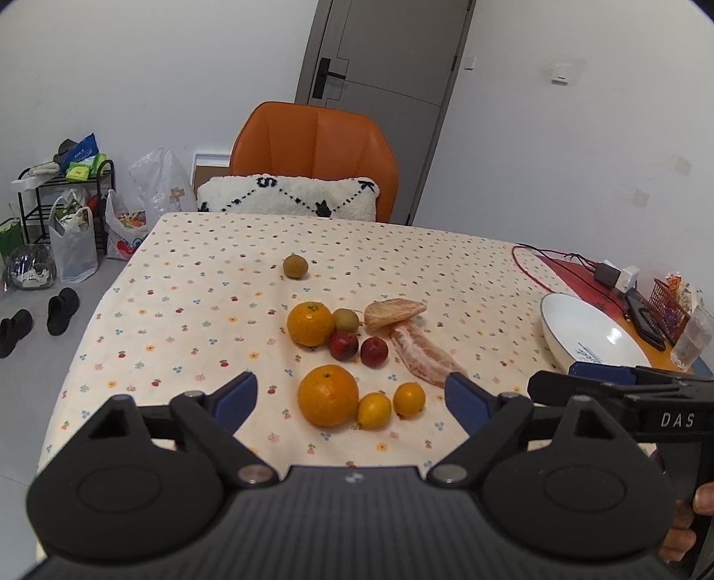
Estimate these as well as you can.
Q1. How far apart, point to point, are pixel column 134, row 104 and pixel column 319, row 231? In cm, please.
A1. ~164.7 cm

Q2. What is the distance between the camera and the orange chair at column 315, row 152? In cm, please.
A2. ~88.6 cm

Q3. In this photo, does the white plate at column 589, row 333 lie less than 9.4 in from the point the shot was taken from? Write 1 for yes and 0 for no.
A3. 0

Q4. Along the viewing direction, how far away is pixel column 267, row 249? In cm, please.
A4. ~40.7 cm

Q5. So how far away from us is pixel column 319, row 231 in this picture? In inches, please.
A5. ~19.0 in

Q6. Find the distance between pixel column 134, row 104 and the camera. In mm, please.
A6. ~1257 mm

